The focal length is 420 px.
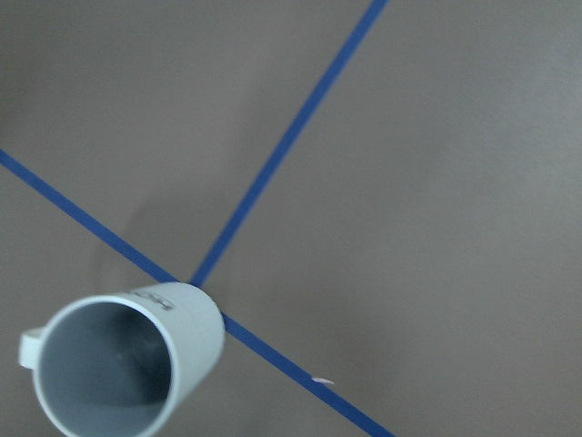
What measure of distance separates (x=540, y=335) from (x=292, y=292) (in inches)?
6.78

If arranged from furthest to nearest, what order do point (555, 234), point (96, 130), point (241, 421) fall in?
point (96, 130) → point (241, 421) → point (555, 234)

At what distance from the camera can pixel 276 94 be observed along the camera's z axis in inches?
12.53

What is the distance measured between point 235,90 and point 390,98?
117mm

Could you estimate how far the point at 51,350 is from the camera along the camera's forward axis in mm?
235

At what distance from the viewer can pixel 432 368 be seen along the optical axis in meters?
0.29

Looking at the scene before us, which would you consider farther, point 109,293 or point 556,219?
point 109,293

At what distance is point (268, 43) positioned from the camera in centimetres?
32.1

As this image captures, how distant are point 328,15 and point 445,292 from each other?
0.22m

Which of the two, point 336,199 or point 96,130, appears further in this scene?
point 96,130

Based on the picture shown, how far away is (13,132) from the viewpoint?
347mm

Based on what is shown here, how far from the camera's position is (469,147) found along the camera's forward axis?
0.976 feet

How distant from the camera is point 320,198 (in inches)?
12.21

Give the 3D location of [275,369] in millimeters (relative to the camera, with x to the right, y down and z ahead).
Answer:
(-12, 111, 308)

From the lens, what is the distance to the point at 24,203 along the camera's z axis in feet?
1.12

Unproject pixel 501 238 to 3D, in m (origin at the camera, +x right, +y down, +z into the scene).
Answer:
(0.145, 0.015, 0.292)

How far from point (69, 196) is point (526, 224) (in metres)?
0.34

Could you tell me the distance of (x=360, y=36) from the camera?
0.31 m

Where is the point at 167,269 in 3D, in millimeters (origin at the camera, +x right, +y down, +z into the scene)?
(-95, 40, 323)

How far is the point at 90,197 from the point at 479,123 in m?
0.30

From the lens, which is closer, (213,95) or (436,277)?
(436,277)

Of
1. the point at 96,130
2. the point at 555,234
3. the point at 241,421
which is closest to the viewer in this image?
the point at 555,234

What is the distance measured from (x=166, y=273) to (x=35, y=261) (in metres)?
0.11
